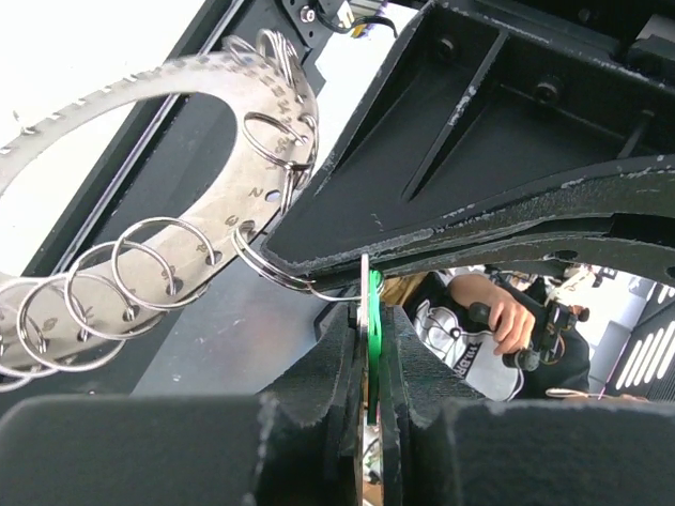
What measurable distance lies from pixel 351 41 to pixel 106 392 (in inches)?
17.10

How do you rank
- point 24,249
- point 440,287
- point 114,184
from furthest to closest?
point 440,287
point 114,184
point 24,249

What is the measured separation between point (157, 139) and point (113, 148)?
0.122ft

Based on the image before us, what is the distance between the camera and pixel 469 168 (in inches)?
4.71

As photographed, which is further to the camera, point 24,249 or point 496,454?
point 24,249

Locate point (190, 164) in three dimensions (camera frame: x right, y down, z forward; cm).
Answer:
(-12.6, -7.7, 41.6)

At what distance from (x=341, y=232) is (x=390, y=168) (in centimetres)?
2.2

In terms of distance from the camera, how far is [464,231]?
0.375 ft

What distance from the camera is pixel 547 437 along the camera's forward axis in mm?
30

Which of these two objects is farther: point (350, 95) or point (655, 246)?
point (350, 95)

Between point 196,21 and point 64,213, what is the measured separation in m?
0.171

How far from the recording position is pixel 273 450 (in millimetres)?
32

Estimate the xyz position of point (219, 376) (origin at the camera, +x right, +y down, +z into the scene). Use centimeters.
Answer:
(-14.4, 15.2, 58.9)

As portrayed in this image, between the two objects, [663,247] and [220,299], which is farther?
[220,299]

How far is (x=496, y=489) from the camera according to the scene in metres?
0.028

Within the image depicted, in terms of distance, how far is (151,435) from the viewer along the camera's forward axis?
0.106ft

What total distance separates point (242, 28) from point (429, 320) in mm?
743

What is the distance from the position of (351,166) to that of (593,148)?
0.064 m

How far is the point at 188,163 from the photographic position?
1.361 ft

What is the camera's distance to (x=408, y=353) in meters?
0.097

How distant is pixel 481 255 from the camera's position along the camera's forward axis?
127mm

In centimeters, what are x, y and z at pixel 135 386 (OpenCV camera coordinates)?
(-19.7, 13.1, 47.3)

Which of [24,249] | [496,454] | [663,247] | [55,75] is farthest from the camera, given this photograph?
[24,249]
